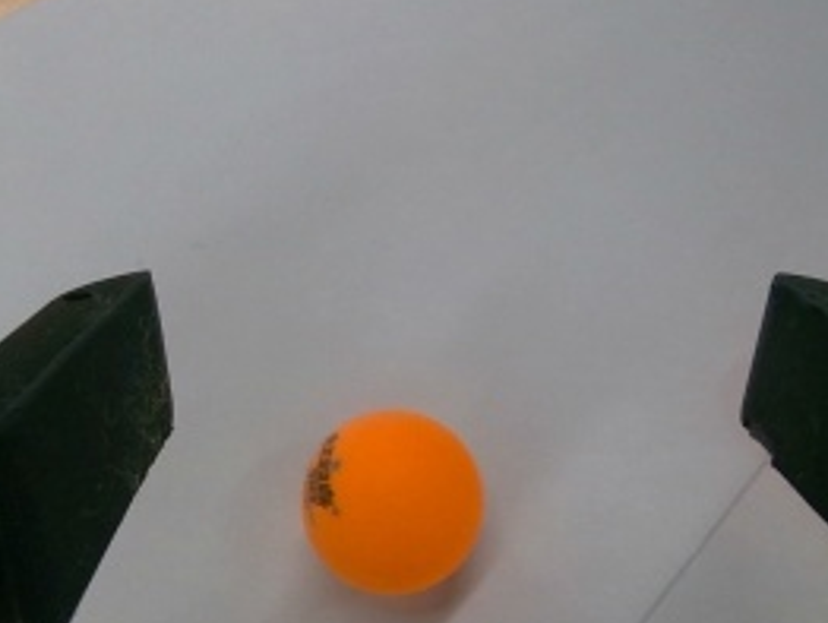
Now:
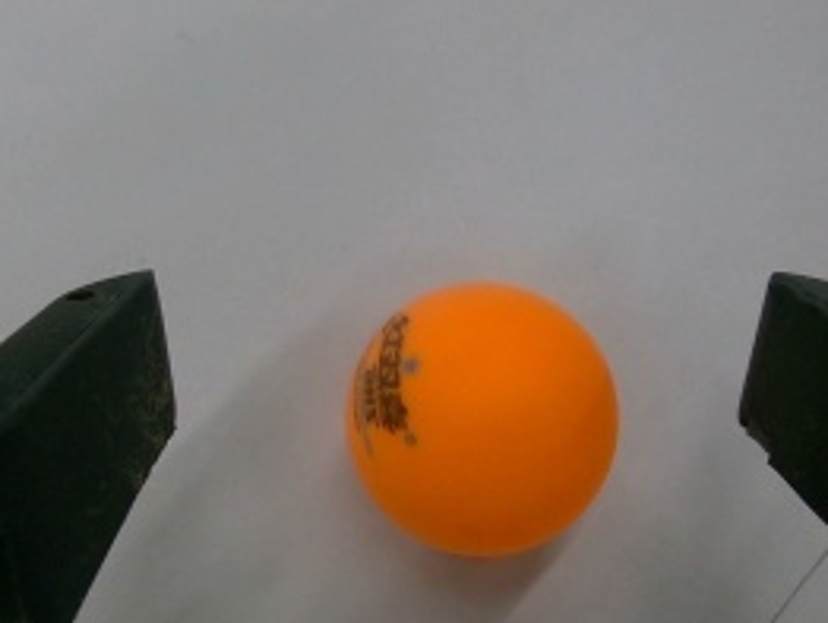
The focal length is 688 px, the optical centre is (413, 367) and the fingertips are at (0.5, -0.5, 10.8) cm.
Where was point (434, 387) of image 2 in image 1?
[353, 476]
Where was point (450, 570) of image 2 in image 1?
[383, 616]
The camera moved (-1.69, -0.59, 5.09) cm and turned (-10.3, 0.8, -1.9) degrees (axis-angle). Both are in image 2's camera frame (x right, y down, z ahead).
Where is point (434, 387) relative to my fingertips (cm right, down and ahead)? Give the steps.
Same point in image 1: (353, 476)
Lens distortion: small
With the camera's turn undone = (353, 476) rotated by (10.3, -0.8, 1.9) degrees = (343, 349)
Shift in x = 343 - 434 = -91 px
Pixels from centre = 343 - 413 = -70 px
Depth = (focal length × move right - pixels from centre × move ahead) / shift = (688 × (-1.69) - (-70) × 5.09) / (-91) = (-1162.72 - (-356.3)) / (-91) = -806.42 / (-91) = 8.9 cm
Right of the camera = (x - centre x) × depth / focal length = (434 - 413) × 8.9 / 688 = 0.3 cm
Down from the camera = (y - centre y) × depth / focal length = (387 - 367) × 8.9 / 688 = 0.3 cm
From the fingertips = (right, down, depth) - fingertips = (0.3, 0.3, 8.9) - (0.5, -0.5, 10.8) = (-0.2, 0.8, -1.9) cm
Between the fingers? yes
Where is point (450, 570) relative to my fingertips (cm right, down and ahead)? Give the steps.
Same point in image 1: (383, 616)
Lens distortion: small
With the camera's turn undone = (383, 616) rotated by (10.3, -0.8, 1.9) degrees = (369, 482)
Shift in y = 482 - 570 = -88 px
Pixels from centre = 482 - 367 = 115 px
Depth = (focal length × move down - pixels from centre × move ahead) / shift = (688 × (-0.59) - 115 × 5.09) / (-88) = (-405.92 - 585.35) / (-88) = -991.27 / (-88) = 11.3 cm
Right of the camera = (x - centre x) × depth / focal length = (450 - 413) × 11.3 / 688 = 0.6 cm
Down from the camera = (y - centre y) × depth / focal length = (570 - 367) × 11.3 / 688 = 3.3 cm
From the fingertips = (right, down, depth) - fingertips = (0.6, 3.3, 11.3) - (0.5, -0.5, 10.8) = (0.1, 3.8, 0.5) cm
Between the fingers? no
